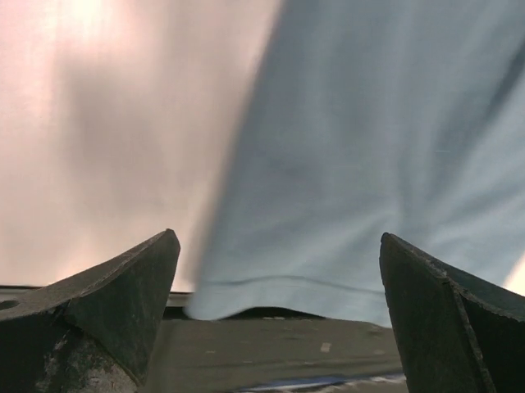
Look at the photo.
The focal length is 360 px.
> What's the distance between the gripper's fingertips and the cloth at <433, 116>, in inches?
5
